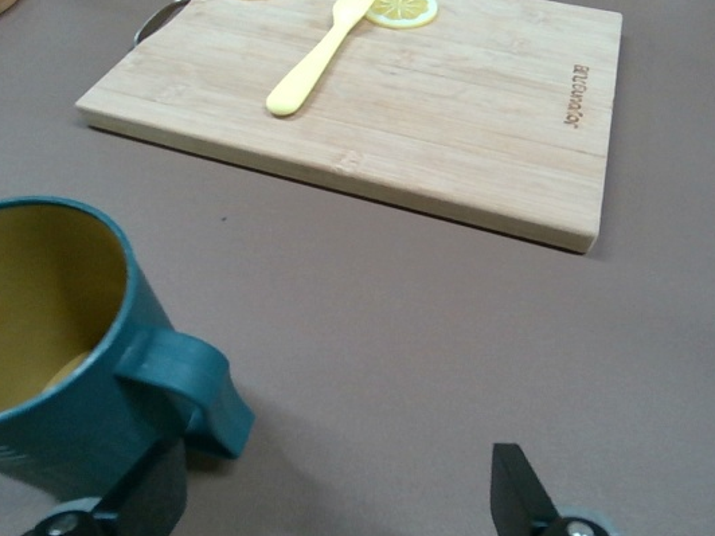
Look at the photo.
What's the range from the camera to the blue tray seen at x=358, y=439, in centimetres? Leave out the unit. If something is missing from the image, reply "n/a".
n/a
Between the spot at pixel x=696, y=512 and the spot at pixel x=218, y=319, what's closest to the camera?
spot at pixel x=696, y=512
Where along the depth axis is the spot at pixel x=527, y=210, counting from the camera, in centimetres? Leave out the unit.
28.4
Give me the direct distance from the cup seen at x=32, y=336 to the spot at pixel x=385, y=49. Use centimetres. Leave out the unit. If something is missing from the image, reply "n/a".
28.7
